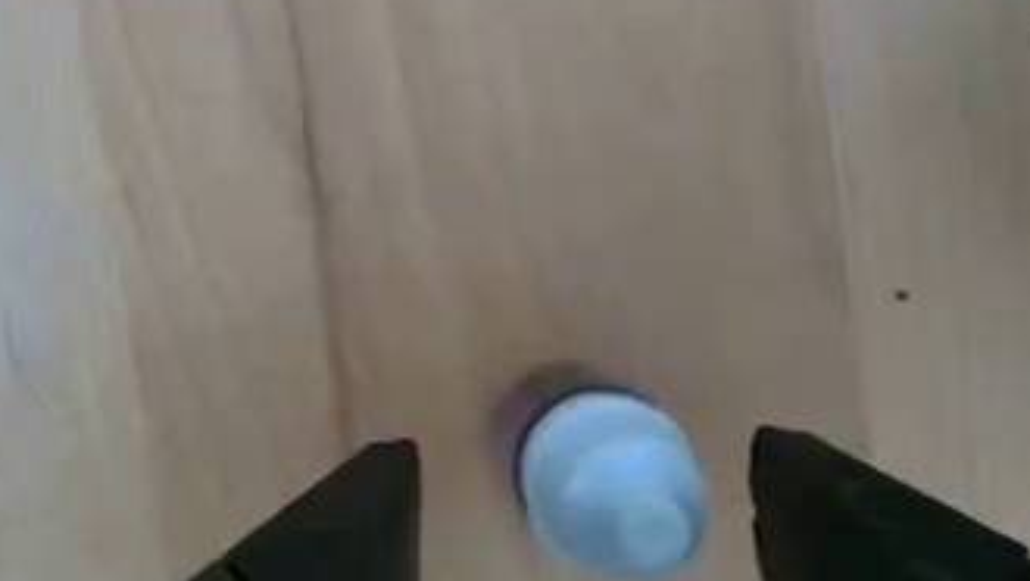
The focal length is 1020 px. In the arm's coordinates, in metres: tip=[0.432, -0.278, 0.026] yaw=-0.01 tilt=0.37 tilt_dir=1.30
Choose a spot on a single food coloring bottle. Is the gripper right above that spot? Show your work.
Single food coloring bottle: pixel (603, 479)
Going straight down, the gripper lands at: (579, 459)
Error right in the picture ≈ -0.001 m
Error up in the picture ≈ 0.001 m
Picture right, in the arm's axes = (cos(yaw), sin(yaw)) = (cos(-0.01), sin(-0.01)) = (1.000, -0.010)
Picture up, in the arm's axes = (-sin(yaw), cos(yaw)) = (0.010, 1.000)
Move = error right × picture right + error up × picture up = -0.001 × (1.000, -0.010) + 0.001 × (0.010, 1.000) = (-0.001, 0.001) m
Goal = tip + move = (0.432, -0.278) + (-0.001, 0.001) = (0.431, -0.277) m
Length of the move = √((-0.001)² + 0.001²) = 0.001 m
Lined up (within 0.02 m)? 0.001 < 0.02, so yes
